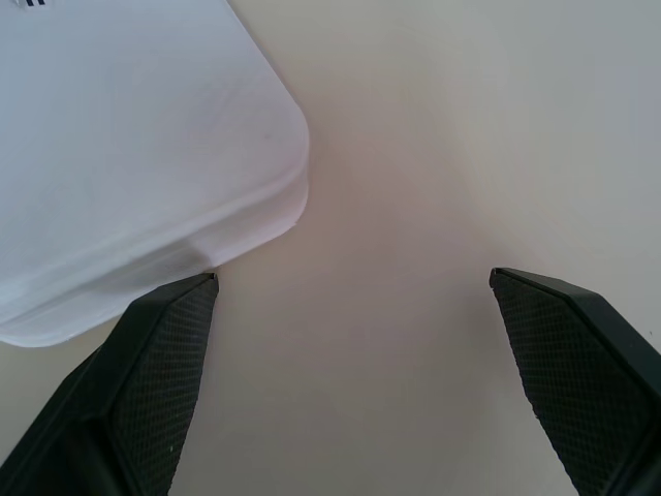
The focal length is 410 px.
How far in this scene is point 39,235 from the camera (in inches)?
3.30

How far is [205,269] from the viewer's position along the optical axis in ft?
0.33

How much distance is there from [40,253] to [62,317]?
0.050ft

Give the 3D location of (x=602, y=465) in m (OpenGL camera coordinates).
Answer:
(0.043, -0.034, -0.063)

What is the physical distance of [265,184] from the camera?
9.5 centimetres

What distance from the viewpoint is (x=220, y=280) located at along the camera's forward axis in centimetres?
10.4

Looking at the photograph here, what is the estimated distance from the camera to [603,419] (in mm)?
63

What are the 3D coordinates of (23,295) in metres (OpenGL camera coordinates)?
(-0.061, -0.010, -0.082)

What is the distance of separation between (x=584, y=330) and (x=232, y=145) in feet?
0.27

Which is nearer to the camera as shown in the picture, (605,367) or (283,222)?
(605,367)

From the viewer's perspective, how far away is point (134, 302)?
0.07m

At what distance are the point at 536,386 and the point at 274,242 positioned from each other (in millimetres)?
70

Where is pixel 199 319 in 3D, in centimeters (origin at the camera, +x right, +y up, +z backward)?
(-2.6, -1.5, -8.5)

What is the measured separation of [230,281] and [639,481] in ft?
0.29

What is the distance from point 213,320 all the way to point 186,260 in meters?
0.02

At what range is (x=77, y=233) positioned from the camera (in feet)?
0.28

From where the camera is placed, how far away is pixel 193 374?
84mm

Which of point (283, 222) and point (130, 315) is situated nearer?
point (130, 315)

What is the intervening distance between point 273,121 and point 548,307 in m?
0.07

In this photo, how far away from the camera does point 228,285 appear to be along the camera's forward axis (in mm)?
105
